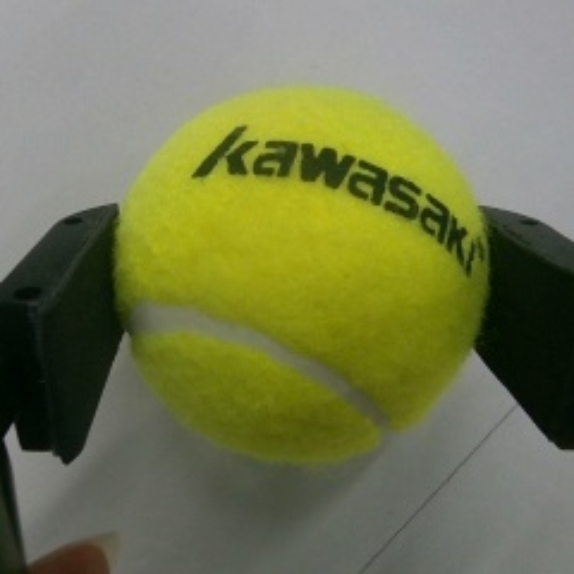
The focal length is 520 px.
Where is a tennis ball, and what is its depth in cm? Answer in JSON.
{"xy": [300, 233], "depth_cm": 7.6}
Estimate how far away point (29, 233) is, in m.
0.125
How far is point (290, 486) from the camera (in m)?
0.117
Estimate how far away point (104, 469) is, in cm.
11.5
